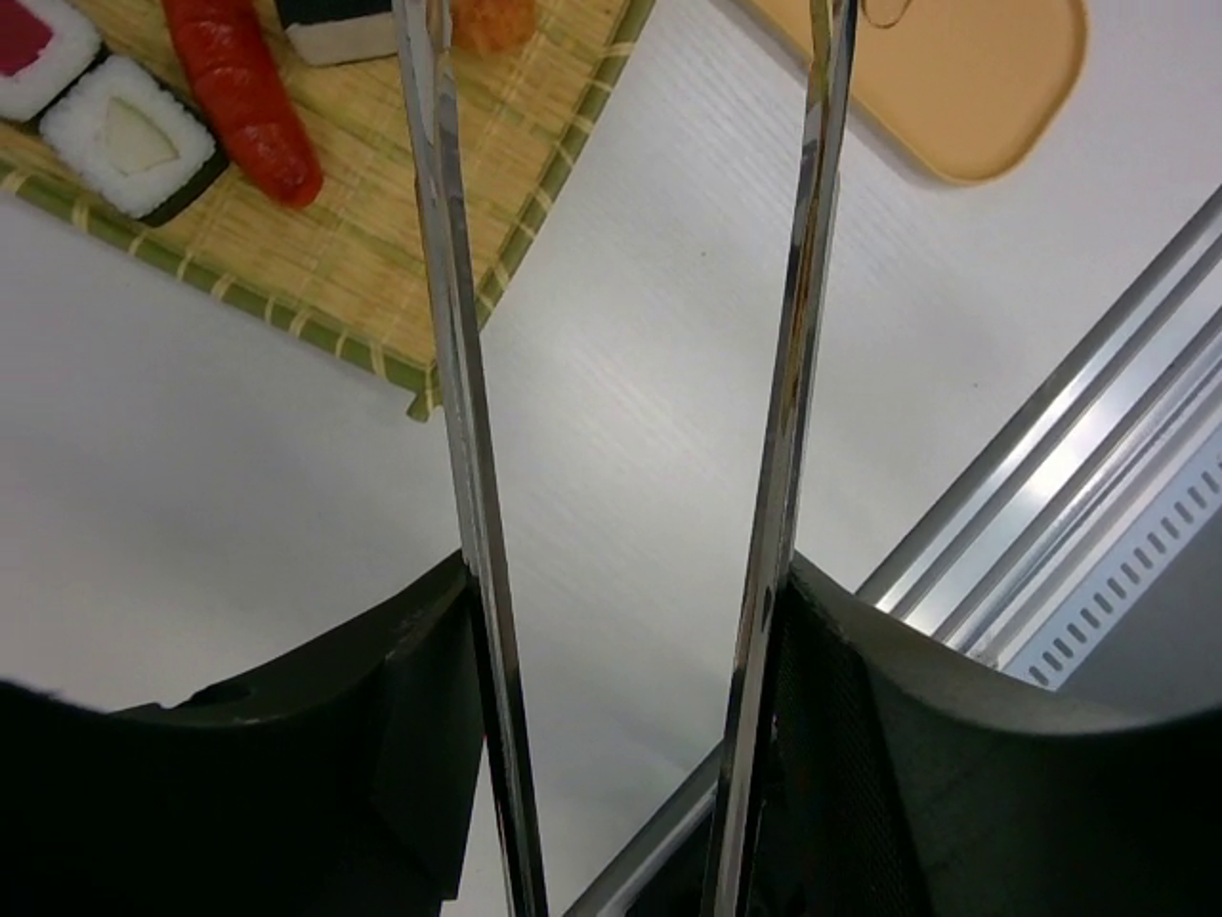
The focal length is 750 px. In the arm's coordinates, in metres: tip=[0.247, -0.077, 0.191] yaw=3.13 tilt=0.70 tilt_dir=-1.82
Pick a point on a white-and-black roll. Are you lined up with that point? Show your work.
White-and-black roll: pixel (130, 134)
Going straight down, the gripper lands at: (551, 427)
Error right in the picture ≈ -0.137 m
Error up in the picture ≈ 0.108 m
Picture right, in the arm's axes = (cos(yaw), sin(yaw)) = (cos(3.13), sin(3.13)) = (-1.000, 0.012)
Picture up, in the arm's axes = (-sin(yaw), cos(yaw)) = (-0.012, -1.000)
Move = error right × picture right + error up × picture up = -0.137 × (-1.000, 0.012) + 0.108 × (-0.012, -1.000) = (0.136, -0.110) m
Target = tip + move = (0.247, -0.077) + (0.136, -0.110) = (0.383, -0.187) m
Distance to move = √(0.136² + (-0.110)²) = 0.175 m
Lined up (within 0.02 m)? 0.175 ≥ 0.02, so no
